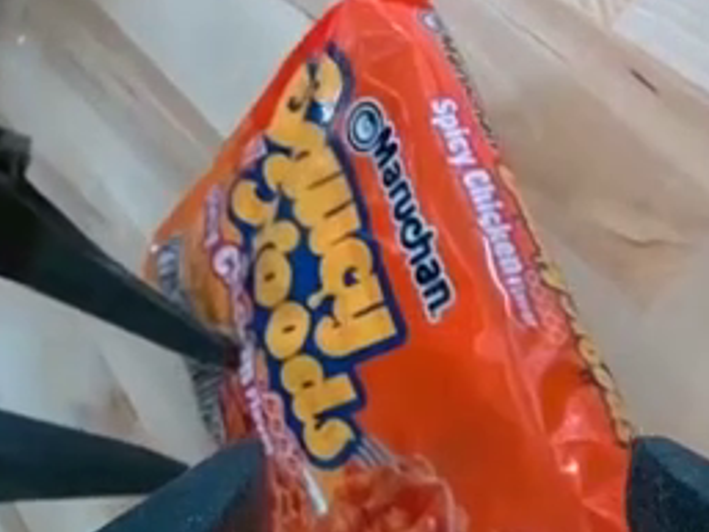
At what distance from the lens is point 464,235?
174 mm

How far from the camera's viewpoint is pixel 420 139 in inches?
7.25

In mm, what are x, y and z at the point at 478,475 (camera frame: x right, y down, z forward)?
(23, 39, 162)

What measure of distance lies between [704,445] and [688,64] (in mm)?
80

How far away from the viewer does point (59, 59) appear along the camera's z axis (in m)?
0.37

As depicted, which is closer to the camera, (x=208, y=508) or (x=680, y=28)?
(x=208, y=508)

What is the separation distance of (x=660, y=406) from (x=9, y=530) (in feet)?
0.87

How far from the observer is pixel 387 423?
179 millimetres

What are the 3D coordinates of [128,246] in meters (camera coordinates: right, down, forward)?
(-0.079, -0.006, 0.318)

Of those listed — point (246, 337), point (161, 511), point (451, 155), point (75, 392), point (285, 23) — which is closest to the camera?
point (161, 511)

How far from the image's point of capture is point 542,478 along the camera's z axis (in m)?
0.15

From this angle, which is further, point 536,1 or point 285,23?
point 285,23

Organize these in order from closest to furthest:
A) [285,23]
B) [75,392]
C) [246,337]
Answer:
[246,337], [285,23], [75,392]

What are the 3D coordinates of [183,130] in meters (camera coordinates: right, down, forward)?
(-0.057, -0.045, 0.307)

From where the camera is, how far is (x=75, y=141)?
35.2 cm

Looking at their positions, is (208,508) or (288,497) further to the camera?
(288,497)

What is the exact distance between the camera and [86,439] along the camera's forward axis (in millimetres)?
223

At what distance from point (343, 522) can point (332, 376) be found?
0.03 meters

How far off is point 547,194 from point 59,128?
0.23 meters

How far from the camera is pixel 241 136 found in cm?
22.6

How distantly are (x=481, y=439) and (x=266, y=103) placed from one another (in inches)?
3.95

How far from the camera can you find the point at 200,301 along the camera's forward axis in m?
0.23
